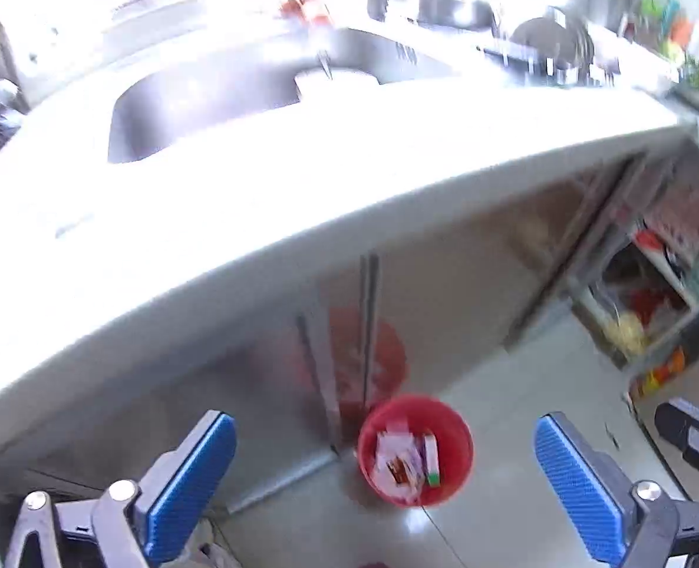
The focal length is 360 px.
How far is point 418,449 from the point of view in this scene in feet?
2.20

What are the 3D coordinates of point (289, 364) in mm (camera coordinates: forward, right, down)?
(301, -52, 69)

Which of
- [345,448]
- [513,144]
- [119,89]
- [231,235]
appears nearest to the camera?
[231,235]

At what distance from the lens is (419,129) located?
7.39 inches

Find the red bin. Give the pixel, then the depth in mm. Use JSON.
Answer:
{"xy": [415, 451], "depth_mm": 668}

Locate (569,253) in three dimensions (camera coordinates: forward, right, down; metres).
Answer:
(0.595, 0.421, -0.066)

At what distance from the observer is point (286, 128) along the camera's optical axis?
18.6 cm

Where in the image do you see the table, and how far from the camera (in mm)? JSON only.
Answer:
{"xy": [318, 159], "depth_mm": 168}

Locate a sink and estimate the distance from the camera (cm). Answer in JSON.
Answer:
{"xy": [200, 94], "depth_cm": 46.2}

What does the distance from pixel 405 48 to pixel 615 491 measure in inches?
19.40

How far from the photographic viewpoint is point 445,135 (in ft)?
0.61

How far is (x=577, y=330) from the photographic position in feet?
3.05

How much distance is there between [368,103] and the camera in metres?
0.20

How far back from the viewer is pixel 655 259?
25.17 inches

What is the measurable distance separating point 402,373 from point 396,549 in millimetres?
433

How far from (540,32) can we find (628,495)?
0.48 metres

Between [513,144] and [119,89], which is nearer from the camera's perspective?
[513,144]

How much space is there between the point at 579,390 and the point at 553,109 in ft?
2.88

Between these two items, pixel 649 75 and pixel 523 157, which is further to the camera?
pixel 649 75

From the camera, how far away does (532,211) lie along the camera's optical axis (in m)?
0.35
